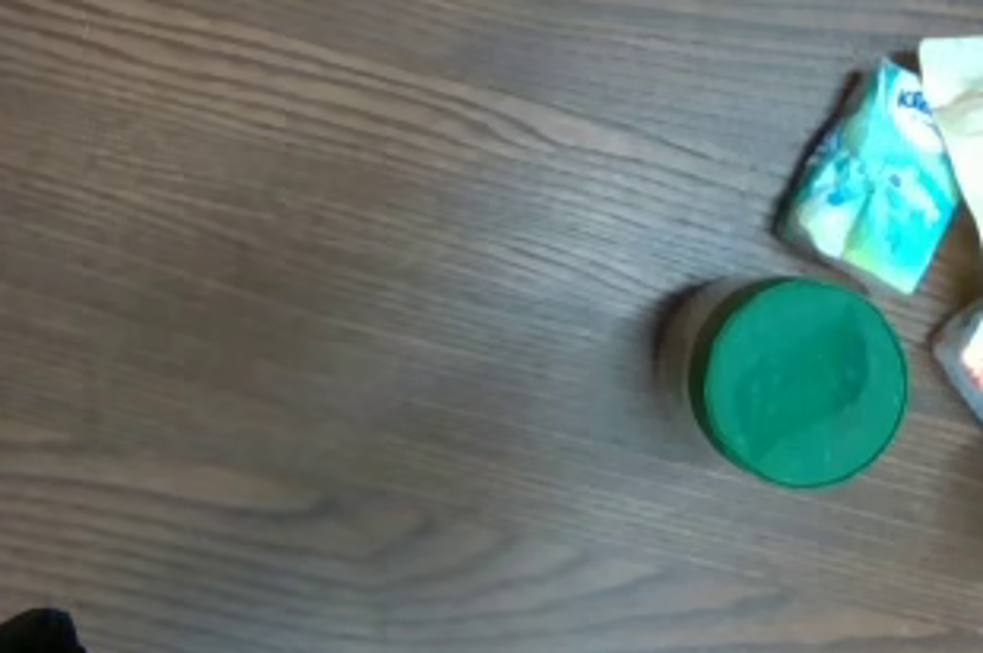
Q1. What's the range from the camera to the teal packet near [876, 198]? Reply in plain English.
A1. Approximately 373 millimeters.

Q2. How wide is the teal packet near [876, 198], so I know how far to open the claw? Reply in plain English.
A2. It measures about 53 millimeters.

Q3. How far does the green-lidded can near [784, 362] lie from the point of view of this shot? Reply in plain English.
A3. 315 millimeters.

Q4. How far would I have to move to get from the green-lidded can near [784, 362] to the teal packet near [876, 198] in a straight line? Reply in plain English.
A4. Roughly 92 millimeters.

